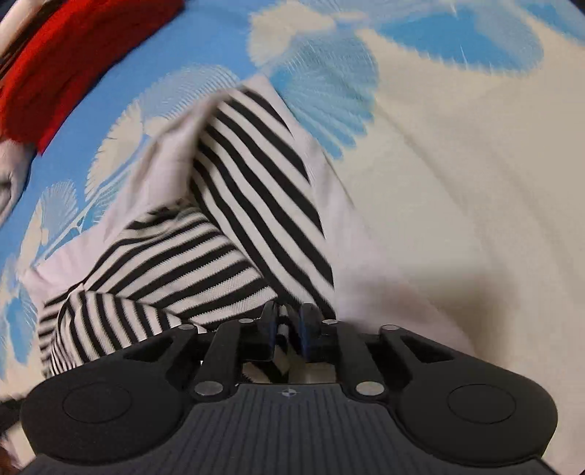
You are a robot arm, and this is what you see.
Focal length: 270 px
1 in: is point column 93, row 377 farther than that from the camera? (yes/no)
yes

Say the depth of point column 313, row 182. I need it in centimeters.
18.0 cm

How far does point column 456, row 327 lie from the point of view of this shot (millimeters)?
138 mm

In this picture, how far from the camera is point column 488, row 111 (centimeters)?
16.6 cm

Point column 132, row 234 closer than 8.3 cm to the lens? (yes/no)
no

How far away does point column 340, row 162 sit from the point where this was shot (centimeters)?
19.4 cm

